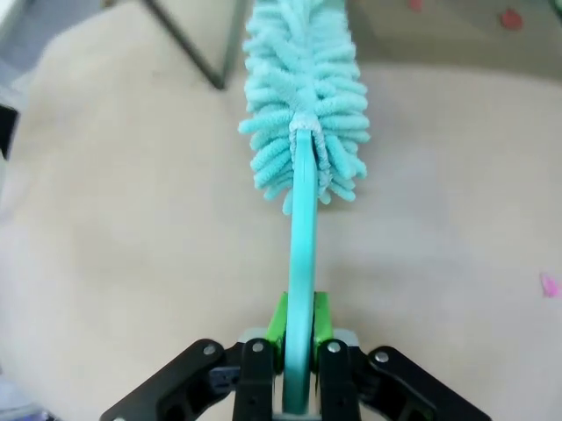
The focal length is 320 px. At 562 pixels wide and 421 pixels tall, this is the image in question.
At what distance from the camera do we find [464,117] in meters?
0.202

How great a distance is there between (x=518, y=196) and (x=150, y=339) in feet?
1.094

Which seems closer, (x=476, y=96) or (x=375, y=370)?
(x=375, y=370)

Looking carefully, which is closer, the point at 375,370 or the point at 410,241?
the point at 375,370

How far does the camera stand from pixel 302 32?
0.511ft

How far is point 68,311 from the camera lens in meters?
0.331

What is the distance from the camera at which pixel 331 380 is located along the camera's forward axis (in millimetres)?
84

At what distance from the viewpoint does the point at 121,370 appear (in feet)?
0.946

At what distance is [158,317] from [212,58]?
0.262 m

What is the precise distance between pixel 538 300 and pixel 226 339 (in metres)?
0.244

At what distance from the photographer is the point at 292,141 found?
0.474 ft

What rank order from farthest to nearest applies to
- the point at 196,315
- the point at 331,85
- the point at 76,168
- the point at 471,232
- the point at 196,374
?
1. the point at 76,168
2. the point at 196,315
3. the point at 471,232
4. the point at 331,85
5. the point at 196,374

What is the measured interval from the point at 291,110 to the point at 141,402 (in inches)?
5.33

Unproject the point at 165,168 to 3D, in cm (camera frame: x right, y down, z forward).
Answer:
(-10.3, -4.9, 29.6)

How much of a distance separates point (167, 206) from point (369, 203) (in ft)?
0.590

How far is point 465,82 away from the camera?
20.3 centimetres

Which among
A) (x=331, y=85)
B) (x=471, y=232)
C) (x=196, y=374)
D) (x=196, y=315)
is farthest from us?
(x=196, y=315)

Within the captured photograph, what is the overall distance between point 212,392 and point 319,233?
0.157m

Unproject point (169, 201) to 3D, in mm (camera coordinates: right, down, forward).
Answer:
(-95, -17, 288)

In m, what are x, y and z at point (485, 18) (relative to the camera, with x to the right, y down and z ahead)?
(0.192, -0.181, 0.201)

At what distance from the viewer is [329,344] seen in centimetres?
10.1

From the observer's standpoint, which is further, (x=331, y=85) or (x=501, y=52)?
(x=501, y=52)

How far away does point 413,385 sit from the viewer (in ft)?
0.258
